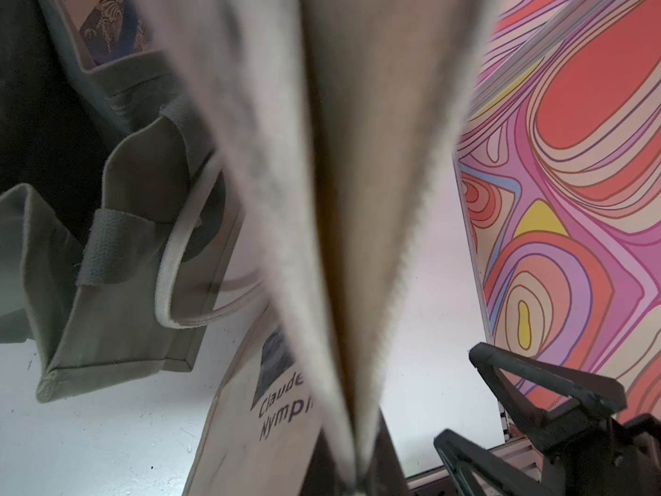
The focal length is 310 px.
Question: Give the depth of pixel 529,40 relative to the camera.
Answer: About 25.2 inches

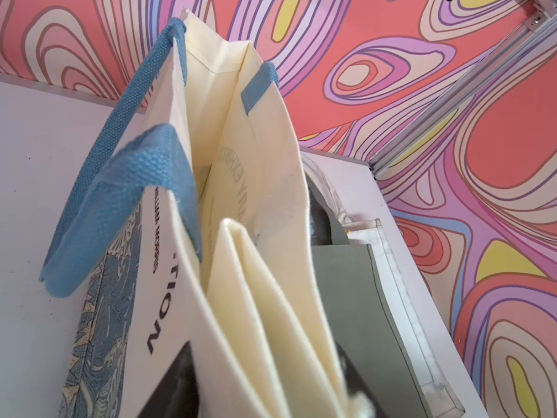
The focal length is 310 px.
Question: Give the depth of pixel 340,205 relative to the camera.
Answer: About 24.8 inches

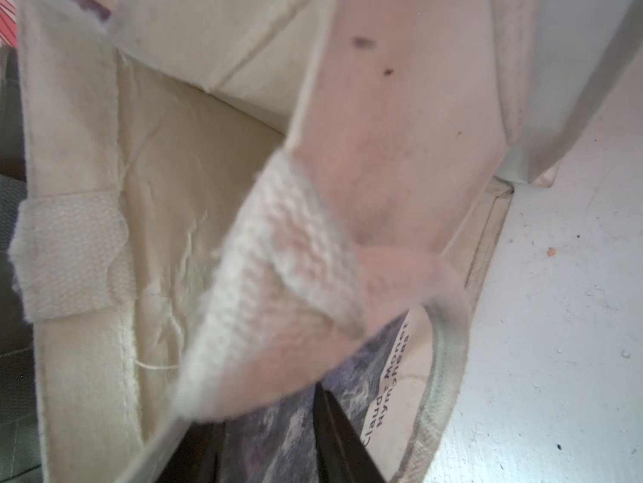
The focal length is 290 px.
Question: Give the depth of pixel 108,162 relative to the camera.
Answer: About 3.2 inches

